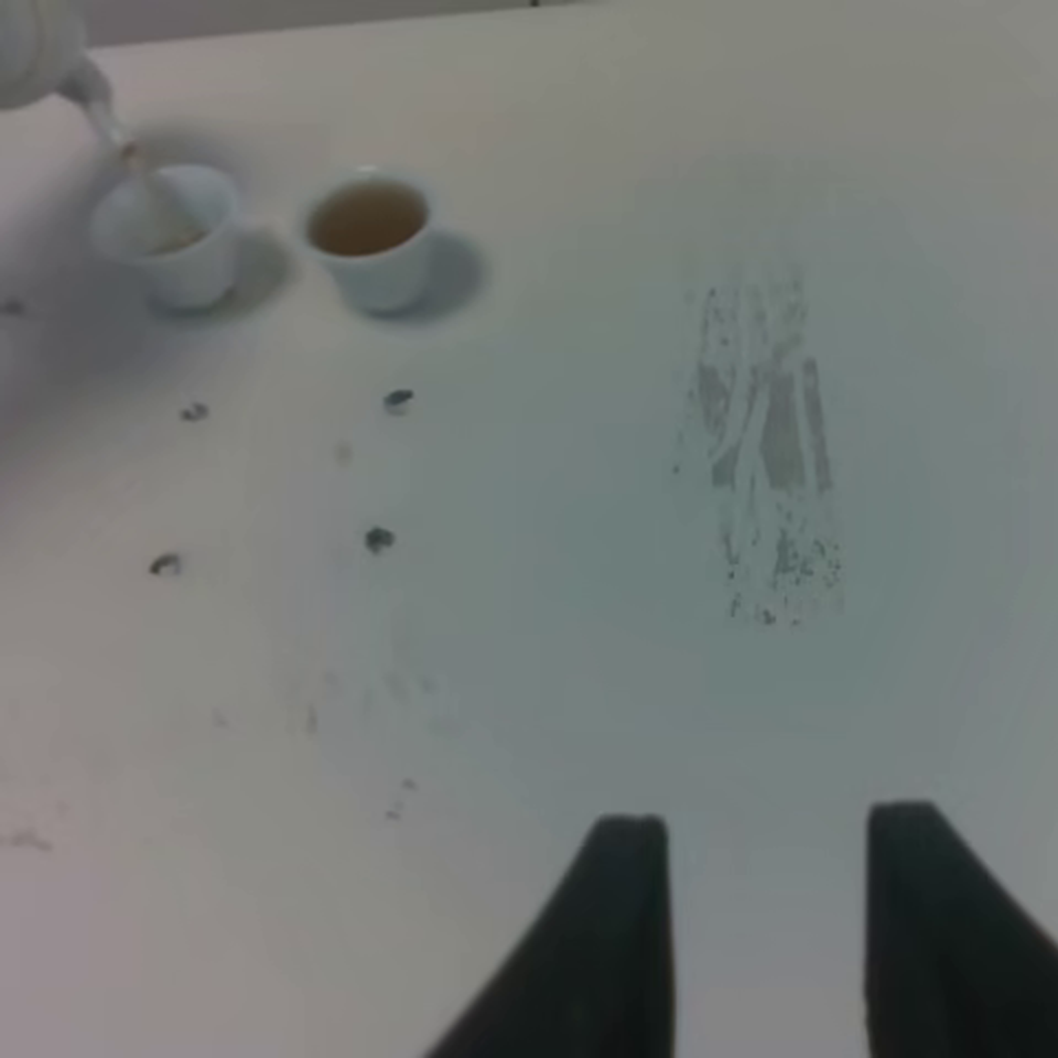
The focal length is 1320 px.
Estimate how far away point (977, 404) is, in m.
0.485
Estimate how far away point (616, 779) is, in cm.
39.5
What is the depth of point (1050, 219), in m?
0.549
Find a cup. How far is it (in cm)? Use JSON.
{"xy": [369, 225], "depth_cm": 52.5}
